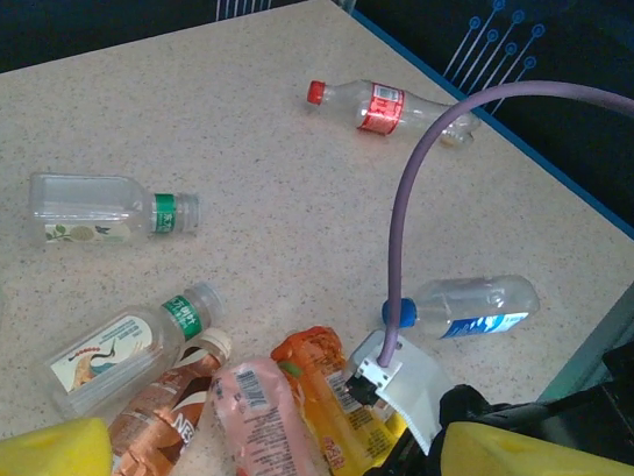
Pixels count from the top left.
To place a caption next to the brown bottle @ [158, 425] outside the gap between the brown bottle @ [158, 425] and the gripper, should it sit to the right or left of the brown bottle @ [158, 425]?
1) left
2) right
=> 1
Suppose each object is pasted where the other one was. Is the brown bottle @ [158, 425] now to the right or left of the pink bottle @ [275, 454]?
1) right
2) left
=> 1
